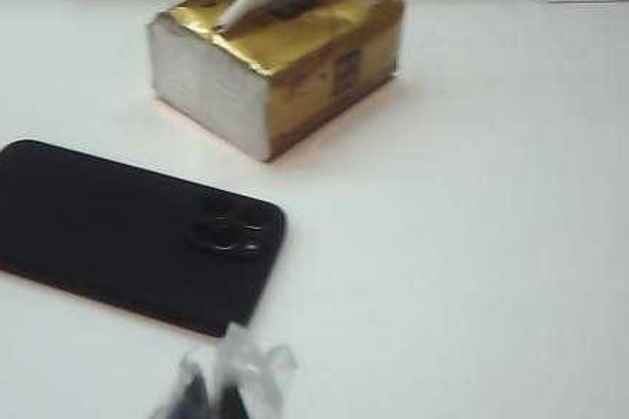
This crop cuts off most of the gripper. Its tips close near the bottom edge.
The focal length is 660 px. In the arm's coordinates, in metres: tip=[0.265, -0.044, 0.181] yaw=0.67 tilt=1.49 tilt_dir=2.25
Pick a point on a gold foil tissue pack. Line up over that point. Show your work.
Gold foil tissue pack: pixel (277, 61)
Where the gripper would land: below the image
Error right in the image ~ 0.008 m
Error up in the image ~ 0.259 m
Image right, in the arm's axes = (cos(yaw), sin(yaw)) = (cos(0.67), sin(0.67)) = (0.784, 0.621)
Image up, in the arm's axes = (-sin(yaw), cos(yaw)) = (-0.621, 0.784)
Move = error right * image right + error up * image up = 0.008 * (0.784, 0.621) + 0.259 * (-0.621, 0.784) = (-0.155, 0.208) m
Target = tip + move = (0.265, -0.044) + (-0.155, 0.208) = (0.110, 0.164) m
Distance to move = sqrt((-0.155)**2 + 0.208**2) = 0.259 m
Lined up before the move (within 0.02 m)? 0.259 >= 0.02, so no
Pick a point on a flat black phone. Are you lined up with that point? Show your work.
Flat black phone: pixel (106, 231)
Where the gripper would land: below the image
Error right in the image ~ -0.072 m
Error up in the image ~ 0.181 m
Image right, in the arm's axes = (cos(yaw), sin(yaw)) = (cos(0.67), sin(0.67)) = (0.784, 0.621)
Image up, in the arm's axes = (-sin(yaw), cos(yaw)) = (-0.621, 0.784)
Move = error right * image right + error up * image up = -0.072 * (0.784, 0.621) + 0.181 * (-0.621, 0.784) = (-0.169, 0.097) m
Target = tip + move = (0.265, -0.044) + (-0.169, 0.097) = (0.096, 0.053) m
Distance to move = sqrt((-0.169)**2 + 0.097**2) = 0.195 m
Lined up (within 0.02 m)? 0.195 >= 0.02, so no
